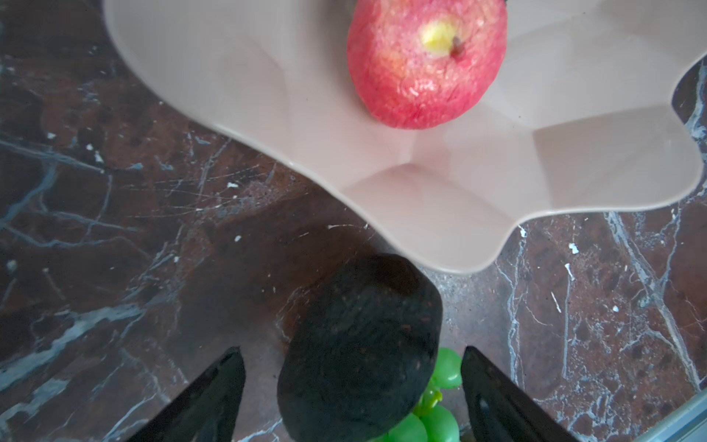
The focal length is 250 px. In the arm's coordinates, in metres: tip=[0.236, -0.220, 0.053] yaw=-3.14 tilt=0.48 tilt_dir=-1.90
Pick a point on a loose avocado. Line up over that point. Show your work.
Loose avocado: at (359, 344)
Where the gripper would land: (350, 363)
Error right in the picture ~ 0.003 m
Error up in the picture ~ 0.009 m
Picture right, in the arm's axes = (cos(yaw), sin(yaw)) = (cos(-3.14), sin(-3.14)) = (-1.000, -0.002)
Picture up, in the arm's axes = (-sin(yaw), cos(yaw)) = (0.002, -1.000)
Move = error right * picture right + error up * picture up = 0.003 * (-1.000, -0.002) + 0.009 * (0.002, -1.000) = (-0.003, -0.009) m
Goal = tip + move = (0.236, -0.220) + (-0.003, -0.009) = (0.233, -0.229) m
Distance to move = sqrt((-0.003)**2 + (-0.009)**2) = 0.009 m
Lined up to begin with (within 0.02 m)? 0.009 < 0.02, so yes
